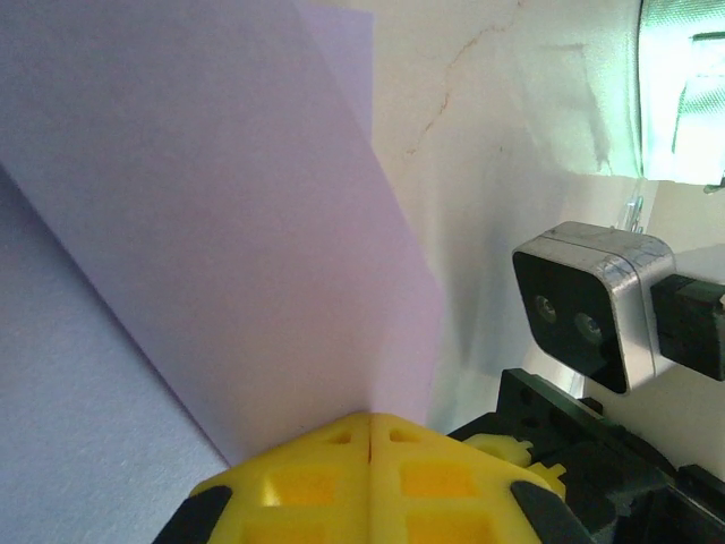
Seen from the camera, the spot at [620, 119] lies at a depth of 29.5 cm.
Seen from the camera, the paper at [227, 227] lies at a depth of 7.4 cm.
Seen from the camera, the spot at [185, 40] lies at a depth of 6.1 cm.
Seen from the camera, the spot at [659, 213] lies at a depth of 58.7 cm.
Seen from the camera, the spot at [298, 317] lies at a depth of 9.2 cm.
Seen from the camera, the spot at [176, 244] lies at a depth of 6.7 cm.
